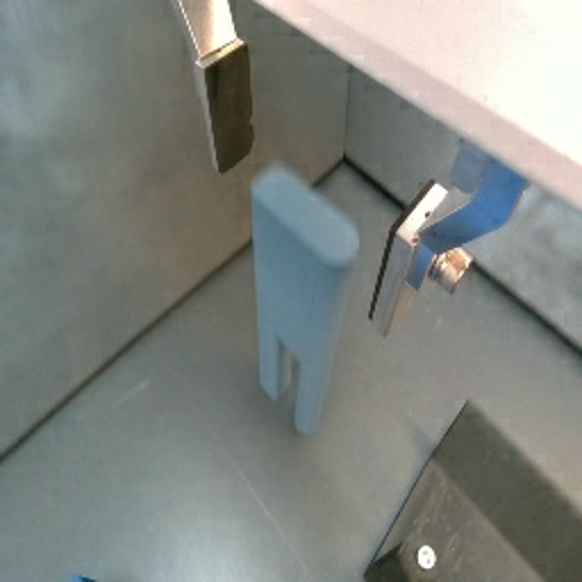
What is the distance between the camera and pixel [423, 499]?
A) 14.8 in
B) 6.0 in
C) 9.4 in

C

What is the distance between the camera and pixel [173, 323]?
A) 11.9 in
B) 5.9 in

A

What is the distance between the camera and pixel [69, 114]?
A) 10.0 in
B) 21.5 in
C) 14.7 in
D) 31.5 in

A

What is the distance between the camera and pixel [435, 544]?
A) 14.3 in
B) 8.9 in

B

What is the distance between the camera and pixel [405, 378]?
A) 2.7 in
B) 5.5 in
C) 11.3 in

C

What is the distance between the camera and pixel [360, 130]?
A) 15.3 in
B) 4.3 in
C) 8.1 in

A

